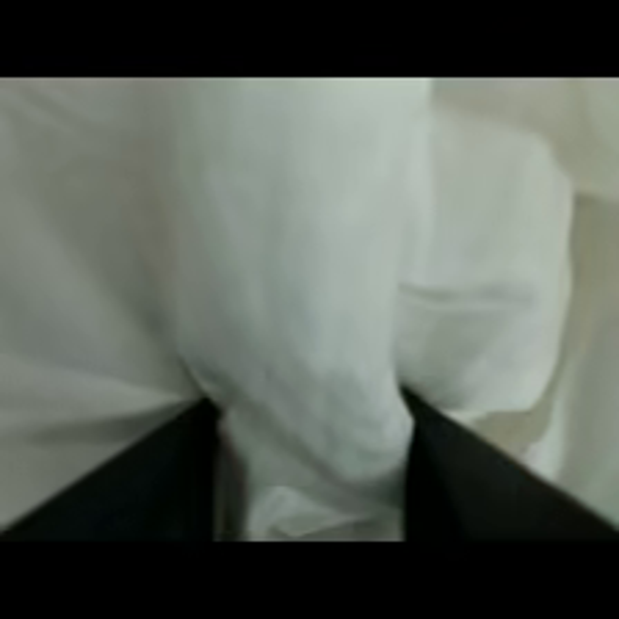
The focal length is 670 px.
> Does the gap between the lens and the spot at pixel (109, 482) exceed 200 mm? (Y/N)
N
